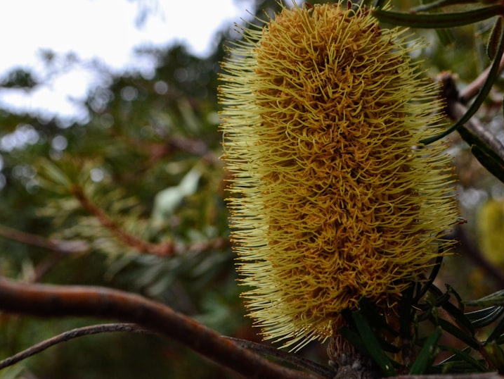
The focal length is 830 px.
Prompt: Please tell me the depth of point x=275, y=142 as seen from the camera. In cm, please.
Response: Looks like 25.8 centimeters.

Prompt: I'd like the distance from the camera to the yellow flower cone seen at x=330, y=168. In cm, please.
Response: Depth: 25.3 centimeters.

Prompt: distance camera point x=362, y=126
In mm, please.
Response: Close to 254 millimeters.

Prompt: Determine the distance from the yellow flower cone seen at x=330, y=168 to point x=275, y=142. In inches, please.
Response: 0.8 inches or so.

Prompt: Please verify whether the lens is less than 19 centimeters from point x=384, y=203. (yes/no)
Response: no

